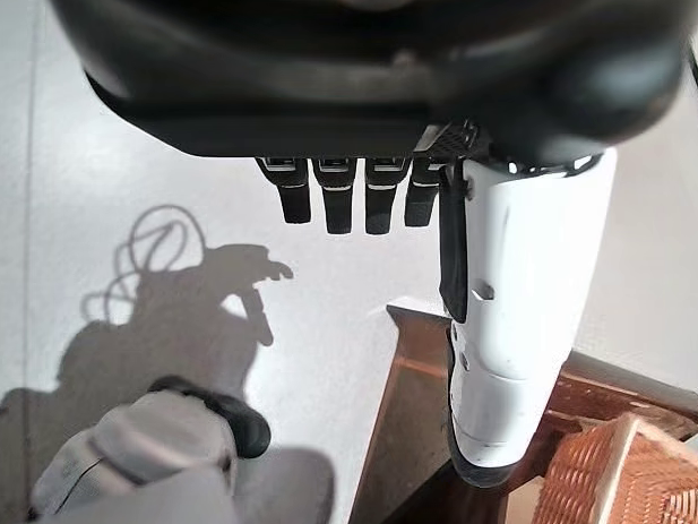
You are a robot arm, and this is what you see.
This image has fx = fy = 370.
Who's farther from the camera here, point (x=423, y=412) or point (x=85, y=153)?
Point (x=423, y=412) is further away.
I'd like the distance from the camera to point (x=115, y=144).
It's about 56.3 centimetres away.
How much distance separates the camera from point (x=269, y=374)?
Maybe 59.5 centimetres.
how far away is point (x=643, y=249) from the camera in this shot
It's roughly 107.4 centimetres from the lens.
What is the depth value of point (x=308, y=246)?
It's roughly 66.4 centimetres from the lens.
